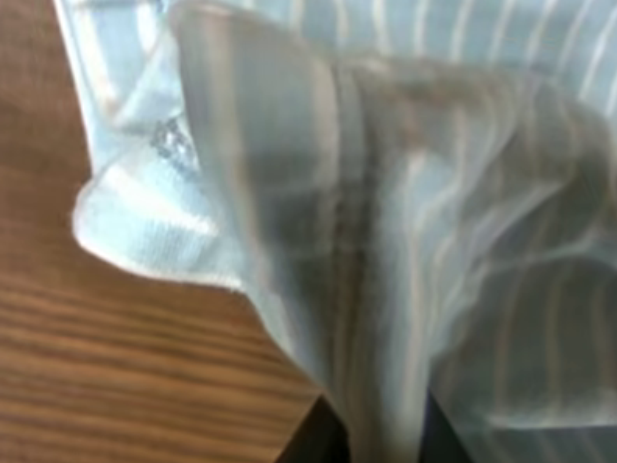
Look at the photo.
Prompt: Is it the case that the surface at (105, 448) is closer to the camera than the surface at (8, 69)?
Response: No

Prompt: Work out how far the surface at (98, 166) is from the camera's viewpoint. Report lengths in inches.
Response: 4.9 inches

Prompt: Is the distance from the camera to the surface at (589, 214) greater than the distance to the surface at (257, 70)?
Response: Yes

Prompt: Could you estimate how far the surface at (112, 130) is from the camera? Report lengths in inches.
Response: 4.7 inches

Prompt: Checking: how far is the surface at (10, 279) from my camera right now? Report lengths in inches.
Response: 5.4 inches

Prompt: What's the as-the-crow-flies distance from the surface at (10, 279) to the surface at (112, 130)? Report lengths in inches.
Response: 1.9 inches

